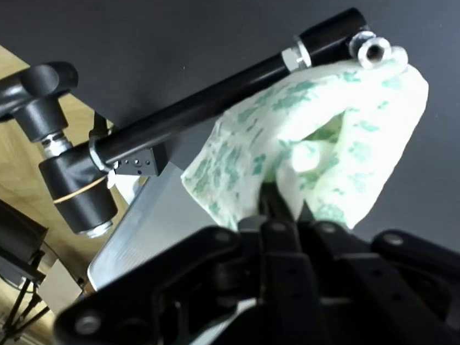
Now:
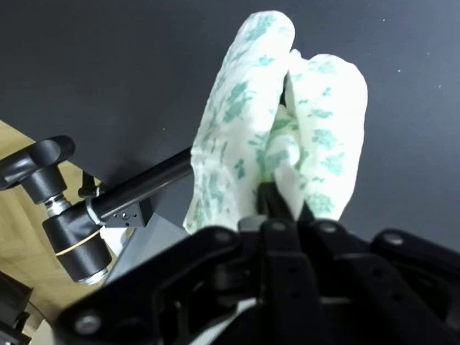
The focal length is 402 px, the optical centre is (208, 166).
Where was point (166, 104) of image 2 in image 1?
[188, 39]
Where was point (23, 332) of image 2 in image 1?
[38, 269]
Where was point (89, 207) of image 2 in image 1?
[92, 149]
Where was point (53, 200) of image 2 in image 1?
[51, 139]
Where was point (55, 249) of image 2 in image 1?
[53, 196]
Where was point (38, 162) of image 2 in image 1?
[31, 92]
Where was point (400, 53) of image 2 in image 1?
out of view
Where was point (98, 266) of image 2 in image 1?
[101, 218]
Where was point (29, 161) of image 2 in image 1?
[20, 89]
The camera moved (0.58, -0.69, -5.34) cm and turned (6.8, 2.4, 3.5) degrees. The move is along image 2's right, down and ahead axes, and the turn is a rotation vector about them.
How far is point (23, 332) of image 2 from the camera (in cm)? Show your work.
Same point in image 1: (38, 269)
Lens distortion: small
Without the rotation = (38, 269) rotated by (-6.8, -2.4, -3.5) degrees = (19, 336)
Shift in x = 19 - 23 = -4 px, too small to triangulate
Depth by eye ≈ 200.4 cm
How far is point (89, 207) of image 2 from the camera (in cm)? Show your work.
Same point in image 1: (92, 149)
Lens distortion: small
Without the rotation = (92, 149) rotated by (-6.8, -2.4, -3.5) degrees = (74, 205)
Shift in x = 74 - 89 = -15 px
Pixels from centre = 74 - 208 = -134 px
Depth = (focal length · move right - pixels from centre · move ahead) / shift = (402 · 0.58 - (-134) · (-5.34)) / (-15) = (233.16 - 715.56) / (-15) = -482.4 / (-15) = 32.2 cm
